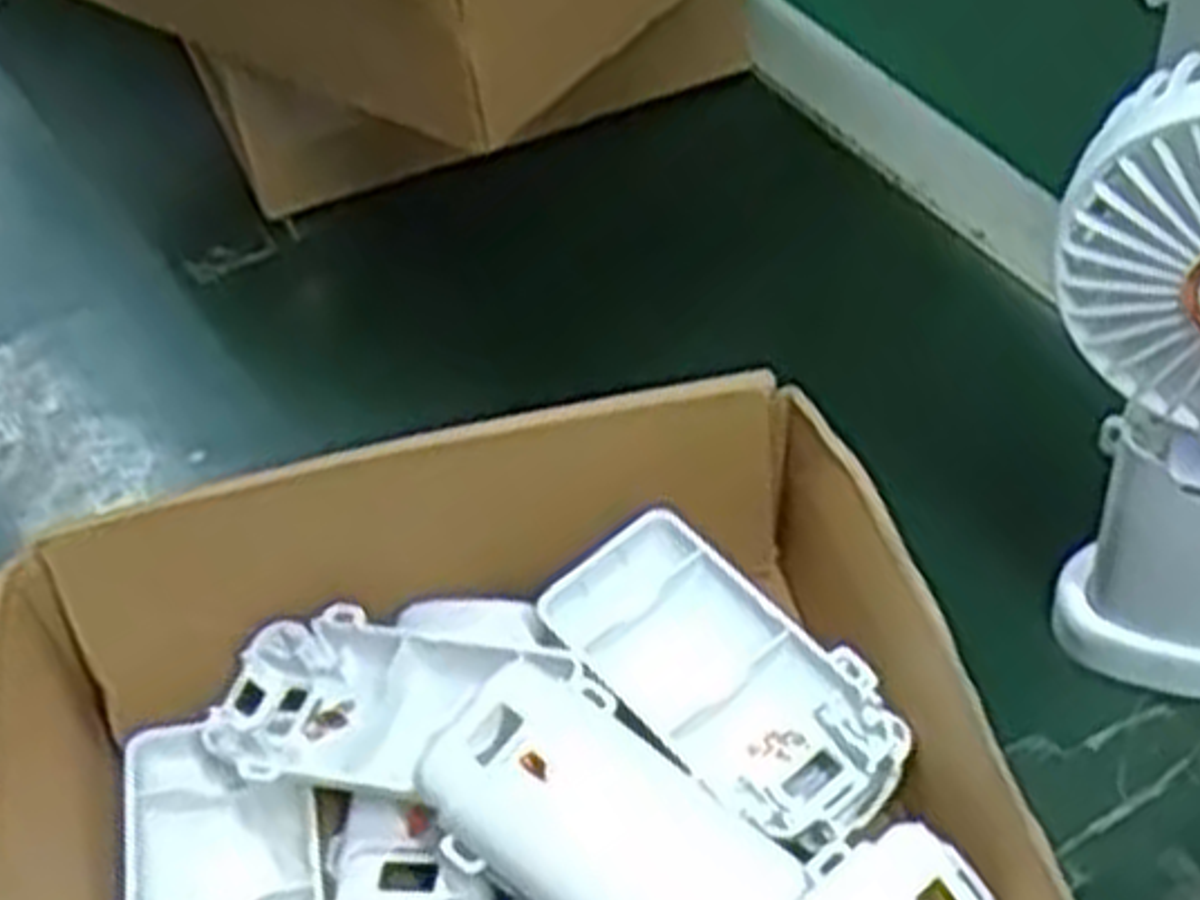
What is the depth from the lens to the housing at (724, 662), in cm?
43.9
